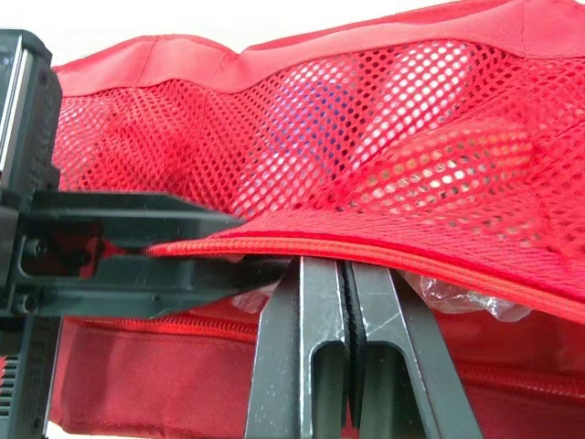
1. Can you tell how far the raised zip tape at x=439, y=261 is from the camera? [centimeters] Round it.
7cm
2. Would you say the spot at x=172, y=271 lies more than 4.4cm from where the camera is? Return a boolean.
true
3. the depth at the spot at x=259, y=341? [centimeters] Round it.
6cm
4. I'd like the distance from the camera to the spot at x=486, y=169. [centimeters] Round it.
10cm
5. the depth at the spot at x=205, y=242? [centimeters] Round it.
9cm
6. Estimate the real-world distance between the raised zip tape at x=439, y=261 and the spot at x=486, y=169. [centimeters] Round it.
5cm
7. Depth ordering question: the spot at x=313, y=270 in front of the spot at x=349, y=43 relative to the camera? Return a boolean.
true
